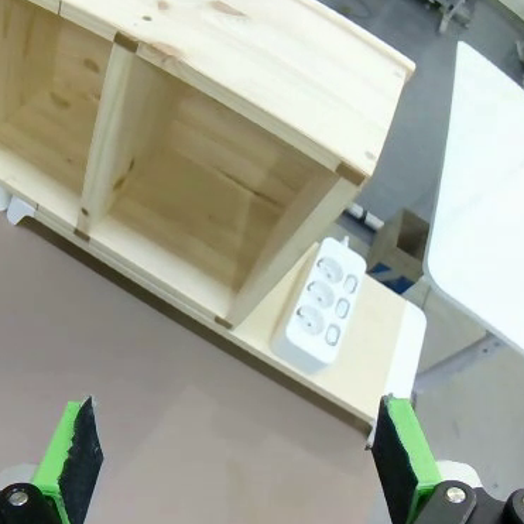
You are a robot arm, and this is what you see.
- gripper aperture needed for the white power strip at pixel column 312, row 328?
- ~76 millimeters.
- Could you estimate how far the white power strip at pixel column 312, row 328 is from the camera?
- ~579 millimeters.
